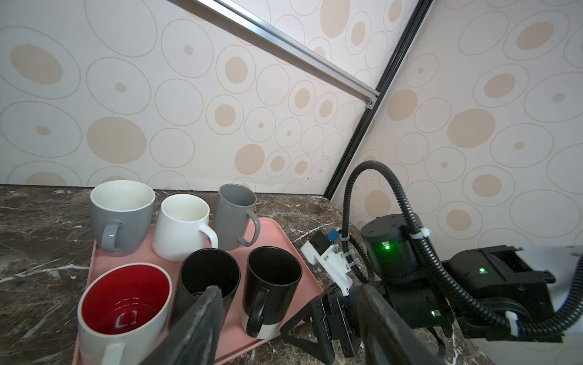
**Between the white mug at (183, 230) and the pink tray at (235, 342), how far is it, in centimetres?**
approx. 18.5cm

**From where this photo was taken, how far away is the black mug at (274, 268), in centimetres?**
approx. 36.3cm

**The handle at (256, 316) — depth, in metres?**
approx. 0.261m

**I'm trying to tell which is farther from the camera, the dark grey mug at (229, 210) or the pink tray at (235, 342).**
the dark grey mug

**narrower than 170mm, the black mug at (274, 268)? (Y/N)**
Y

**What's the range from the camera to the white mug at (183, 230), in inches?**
approx. 13.8in

